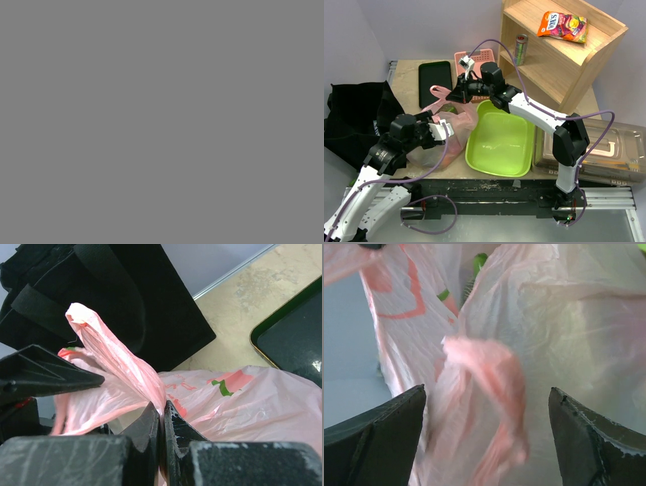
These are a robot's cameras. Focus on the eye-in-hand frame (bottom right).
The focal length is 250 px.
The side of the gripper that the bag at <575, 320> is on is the right.
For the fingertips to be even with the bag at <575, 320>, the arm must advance 7.0 cm.
